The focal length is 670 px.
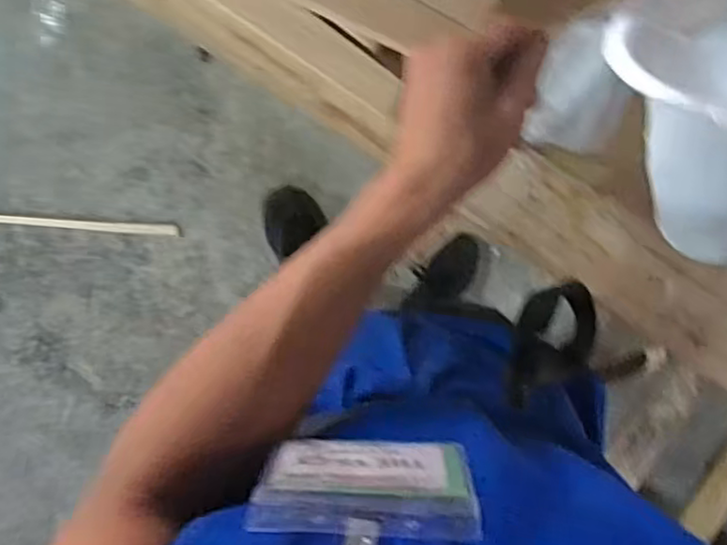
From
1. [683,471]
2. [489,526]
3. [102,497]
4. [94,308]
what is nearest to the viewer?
[489,526]

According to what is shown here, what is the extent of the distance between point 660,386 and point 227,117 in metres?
0.973

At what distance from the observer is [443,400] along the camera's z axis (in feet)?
1.459

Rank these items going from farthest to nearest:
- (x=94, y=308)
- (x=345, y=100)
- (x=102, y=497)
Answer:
(x=94, y=308)
(x=345, y=100)
(x=102, y=497)

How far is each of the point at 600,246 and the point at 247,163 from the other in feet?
3.050

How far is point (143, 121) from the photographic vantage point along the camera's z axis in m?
1.335

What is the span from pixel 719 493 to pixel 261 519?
4.115 ft

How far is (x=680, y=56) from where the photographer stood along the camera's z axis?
1.013 ft

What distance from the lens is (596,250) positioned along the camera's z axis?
0.504m

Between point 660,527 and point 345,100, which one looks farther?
point 345,100

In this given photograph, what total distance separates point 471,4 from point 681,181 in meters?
0.176

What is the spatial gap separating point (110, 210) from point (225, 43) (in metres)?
0.941

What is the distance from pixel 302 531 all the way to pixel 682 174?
0.248m

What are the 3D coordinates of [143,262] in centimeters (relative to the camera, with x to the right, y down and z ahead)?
(-41.5, -2.1, 134.7)

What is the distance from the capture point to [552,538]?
0.304 m

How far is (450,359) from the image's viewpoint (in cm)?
48.8

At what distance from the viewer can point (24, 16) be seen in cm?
128.0

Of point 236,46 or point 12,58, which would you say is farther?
point 12,58

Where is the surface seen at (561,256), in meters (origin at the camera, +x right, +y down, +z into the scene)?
(0.155, -0.012, 0.506)

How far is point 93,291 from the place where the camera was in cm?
138.0

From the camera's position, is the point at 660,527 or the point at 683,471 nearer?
the point at 660,527

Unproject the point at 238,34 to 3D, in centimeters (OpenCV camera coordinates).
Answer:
(-8.6, -16.9, 48.4)

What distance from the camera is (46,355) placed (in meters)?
1.414
